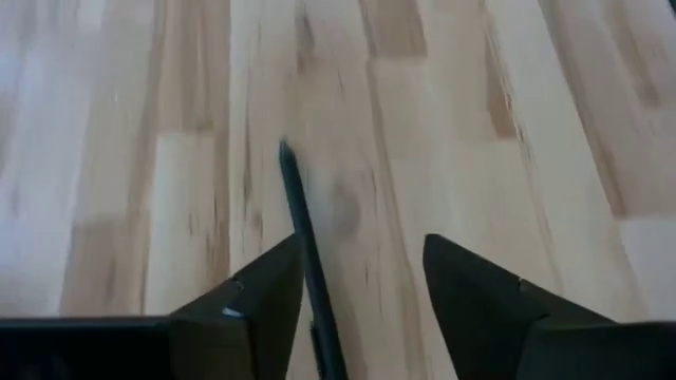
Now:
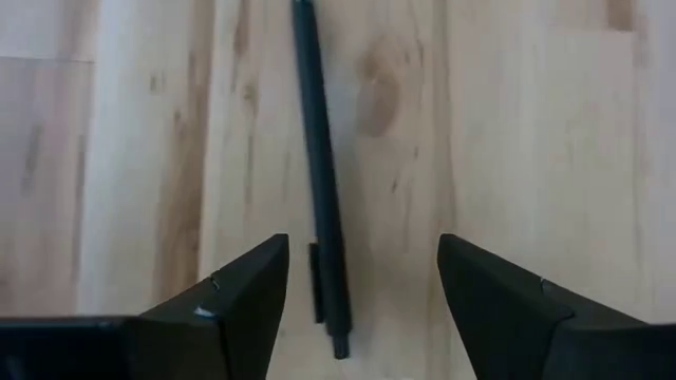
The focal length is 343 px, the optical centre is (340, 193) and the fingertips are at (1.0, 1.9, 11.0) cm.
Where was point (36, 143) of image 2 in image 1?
[113, 271]
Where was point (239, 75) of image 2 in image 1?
[247, 210]
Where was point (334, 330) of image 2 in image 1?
out of view
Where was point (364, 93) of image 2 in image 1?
[336, 211]
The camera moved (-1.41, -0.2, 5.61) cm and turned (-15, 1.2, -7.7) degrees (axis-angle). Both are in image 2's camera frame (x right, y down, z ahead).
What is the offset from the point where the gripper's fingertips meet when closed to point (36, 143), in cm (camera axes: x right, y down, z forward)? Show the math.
Match in image 1: (113, 271)
Lens distortion: small
With the camera's turn undone = (113, 271) rotated by (15, -1.2, 7.7) degrees = (103, 149)
Shift in x = 103 - 36 = 67 px
Pixels from centre = 103 - 340 = -237 px
Depth = (focal length * move right - pixels from centre * move ahead) / shift = (343 * (-1.41) - (-237) * 5.61) / 67 = (-483.63 - (-1329.57)) / 67 = 845.94 / 67 = 12.6 cm
Right of the camera = (x - centre x) * depth / focal length = (36 - 340) * 12.6 / 343 = -11.2 cm
Down from the camera = (y - centre y) * depth / focal length = (143 - 193) * 12.6 / 343 = -1.8 cm
Offset = (right, down, depth) - fingertips = (-11.2, -1.8, 12.6) - (1.0, 1.9, 11.0) = (-12.2, -3.7, 1.6) cm
If I closed now, would that point be between the fingertips? no
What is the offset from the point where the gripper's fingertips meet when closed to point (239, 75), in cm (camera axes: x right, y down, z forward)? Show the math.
Match in image 1: (247, 210)
Lens distortion: small
With the camera's turn undone = (247, 210) rotated by (15, -1.2, 7.7) degrees = (241, 105)
Shift in y = 105 - 75 = 30 px
Pixels from centre = 105 - 193 = -88 px
Depth = (focal length * move down - pixels from centre * move ahead) / shift = (343 * (-0.2) - (-88) * 5.61) / 30 = (-68.6 - (-493.68)) / 30 = 425.08 / 30 = 14.2 cm
Right of the camera = (x - centre x) * depth / focal length = (239 - 340) * 14.2 / 343 = -4.2 cm
Down from the camera = (y - centre y) * depth / focal length = (75 - 193) * 14.2 / 343 = -4.9 cm
Offset = (right, down, depth) - fingertips = (-4.2, -4.9, 14.2) - (1.0, 1.9, 11.0) = (-5.2, -6.8, 3.2) cm
If I closed now, would that point be between the fingertips? no
